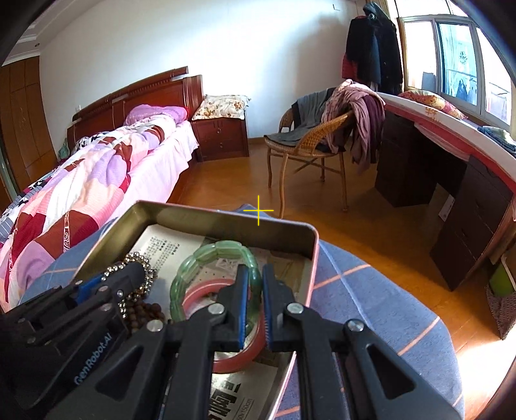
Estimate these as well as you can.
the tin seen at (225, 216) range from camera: 0.169 meters
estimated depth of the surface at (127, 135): 0.901 meters
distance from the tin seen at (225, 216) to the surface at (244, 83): 2.203 meters
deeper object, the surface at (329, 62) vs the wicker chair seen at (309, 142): the surface at (329, 62)
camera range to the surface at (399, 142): 0.933 meters
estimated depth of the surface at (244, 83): 1.787 meters
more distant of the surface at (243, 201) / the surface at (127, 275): the surface at (243, 201)
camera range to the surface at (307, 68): 1.671 meters
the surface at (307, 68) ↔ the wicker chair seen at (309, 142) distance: 1.612 meters
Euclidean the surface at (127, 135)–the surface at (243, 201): 0.885 meters
